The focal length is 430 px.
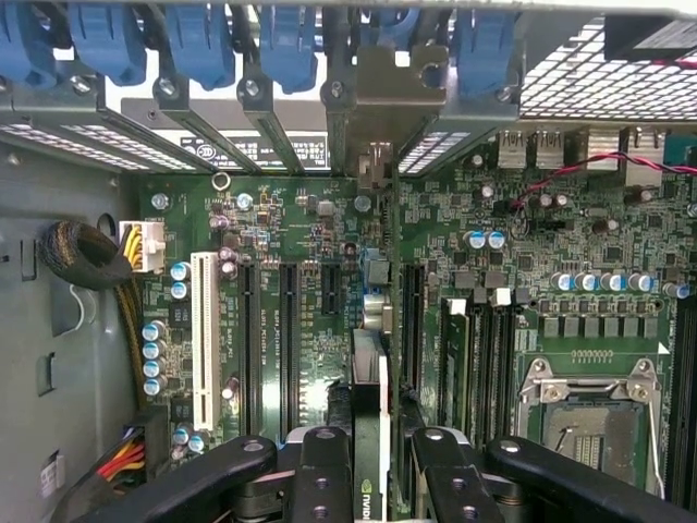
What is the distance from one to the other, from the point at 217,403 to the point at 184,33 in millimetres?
173

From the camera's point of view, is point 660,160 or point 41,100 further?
point 660,160

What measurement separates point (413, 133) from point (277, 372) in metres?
0.142

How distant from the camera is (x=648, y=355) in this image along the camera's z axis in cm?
22.2

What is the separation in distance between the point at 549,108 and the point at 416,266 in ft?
0.296

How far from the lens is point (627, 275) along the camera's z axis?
21.9 centimetres

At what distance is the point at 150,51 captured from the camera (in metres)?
0.099

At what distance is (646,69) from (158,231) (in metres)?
0.198

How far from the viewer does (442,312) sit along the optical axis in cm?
21.8

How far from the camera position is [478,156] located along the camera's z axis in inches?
8.14

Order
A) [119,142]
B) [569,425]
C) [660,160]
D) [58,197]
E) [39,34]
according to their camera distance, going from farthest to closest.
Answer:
[569,425] → [660,160] → [58,197] → [119,142] → [39,34]

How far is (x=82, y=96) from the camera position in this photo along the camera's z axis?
0.102 m

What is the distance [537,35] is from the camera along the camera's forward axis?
100 millimetres

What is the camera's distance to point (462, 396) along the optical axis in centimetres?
21.9

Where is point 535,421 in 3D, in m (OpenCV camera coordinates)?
(0.098, 0.081, 0.222)

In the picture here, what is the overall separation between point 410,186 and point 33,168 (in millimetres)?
155

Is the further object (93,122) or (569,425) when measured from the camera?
(569,425)

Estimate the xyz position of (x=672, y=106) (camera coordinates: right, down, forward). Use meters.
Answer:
(0.122, -0.060, 0.159)

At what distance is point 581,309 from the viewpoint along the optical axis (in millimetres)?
219

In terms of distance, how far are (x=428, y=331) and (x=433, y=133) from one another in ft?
0.400

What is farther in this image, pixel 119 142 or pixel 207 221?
pixel 207 221

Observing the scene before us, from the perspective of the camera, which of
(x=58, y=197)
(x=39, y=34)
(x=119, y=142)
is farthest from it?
(x=58, y=197)

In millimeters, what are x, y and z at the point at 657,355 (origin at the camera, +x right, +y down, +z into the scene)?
(162, 47, 222)
